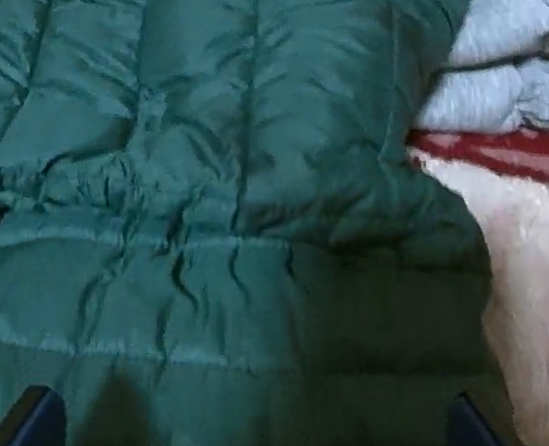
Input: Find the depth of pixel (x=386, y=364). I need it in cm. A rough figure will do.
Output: About 14 centimetres.
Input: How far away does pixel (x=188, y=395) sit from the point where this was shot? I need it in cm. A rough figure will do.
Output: About 13 centimetres.
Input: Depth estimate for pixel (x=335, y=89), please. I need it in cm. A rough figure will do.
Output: About 17 centimetres.
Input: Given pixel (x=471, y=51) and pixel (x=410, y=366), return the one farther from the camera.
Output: Pixel (x=471, y=51).
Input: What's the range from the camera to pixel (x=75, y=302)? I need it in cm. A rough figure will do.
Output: About 16 centimetres.
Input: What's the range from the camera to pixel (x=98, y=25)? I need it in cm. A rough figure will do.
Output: About 20 centimetres.
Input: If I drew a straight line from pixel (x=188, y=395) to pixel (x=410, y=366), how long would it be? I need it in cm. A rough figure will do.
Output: About 6 centimetres.
